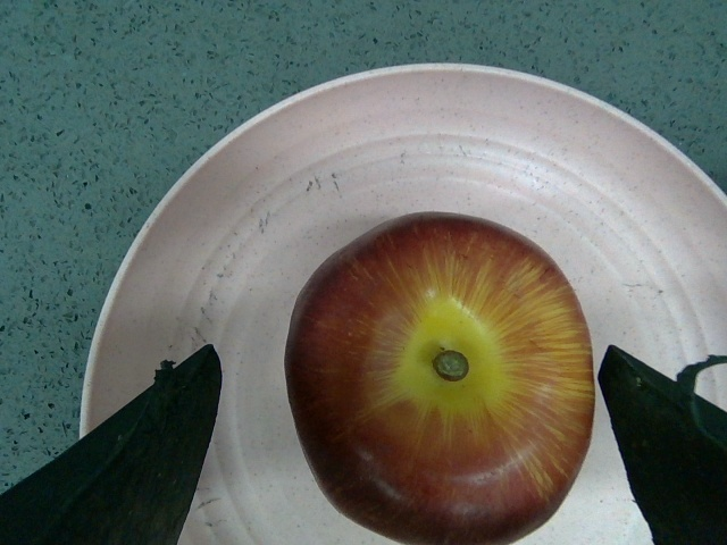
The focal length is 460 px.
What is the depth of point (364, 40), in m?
0.19
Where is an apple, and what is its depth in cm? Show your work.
Pixel: (440, 360)
Endpoints: (286, 378), (593, 378)
Span in the image = 593 - 286 = 307 px
Physical span ≈ 6.3 cm
Distance from the camera = focal length · physical span / span in the image = 460 · 6.3 / 307 = 9.4 cm
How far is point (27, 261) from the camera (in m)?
0.17
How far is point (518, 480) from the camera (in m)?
0.09
